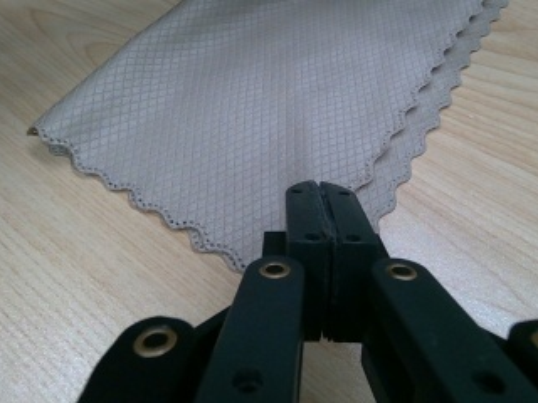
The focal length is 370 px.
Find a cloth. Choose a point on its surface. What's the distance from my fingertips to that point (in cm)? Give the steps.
Where the fingertips would meet: pixel (315, 222), depth ≈ 11.2 cm
Cloth: pixel (261, 96), depth ≈ 14.2 cm
Forward = object depth - fingertip depth = 14.2 - 11.2 = 3.0 cm
Right of the fingertips ≈ -1.9 cm
Down from the fingertips ≈ -4.7 cm
Distance = sqrt(forward^2 + right^2 + down^2) = sqrt(3.0^2 + (-1.9)^2 + (-4.7)^2) = 5.9 cm
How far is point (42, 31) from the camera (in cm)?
17.4
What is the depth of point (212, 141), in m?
0.12
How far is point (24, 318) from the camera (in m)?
0.10
